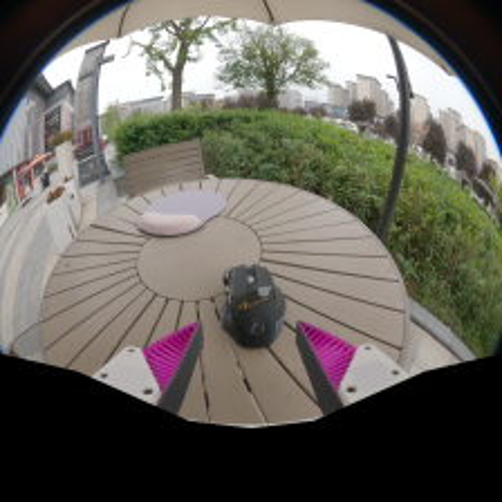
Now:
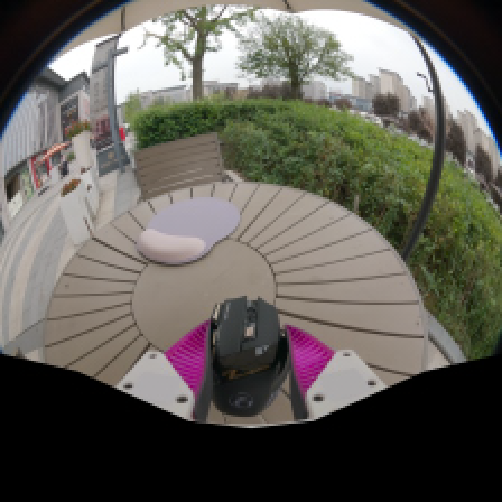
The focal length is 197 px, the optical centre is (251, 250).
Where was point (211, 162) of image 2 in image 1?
[194, 166]
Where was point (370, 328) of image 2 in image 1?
[347, 272]
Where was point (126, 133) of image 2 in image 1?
[105, 144]
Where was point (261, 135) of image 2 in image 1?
[237, 144]
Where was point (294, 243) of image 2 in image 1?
[274, 217]
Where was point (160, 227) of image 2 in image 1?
[156, 211]
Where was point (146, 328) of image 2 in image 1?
[152, 283]
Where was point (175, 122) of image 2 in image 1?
[155, 132]
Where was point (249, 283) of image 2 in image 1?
[240, 244]
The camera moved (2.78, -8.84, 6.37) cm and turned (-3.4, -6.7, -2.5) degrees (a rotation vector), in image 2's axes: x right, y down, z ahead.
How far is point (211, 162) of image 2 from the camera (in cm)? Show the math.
Match in image 1: (194, 166)
Lens distortion: too large to triangulate
Depth by eye ≈ 100.7 cm
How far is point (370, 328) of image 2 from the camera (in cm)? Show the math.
Match in image 1: (347, 272)
Lens distortion: too large to triangulate
Depth by eye ≈ 23.7 cm
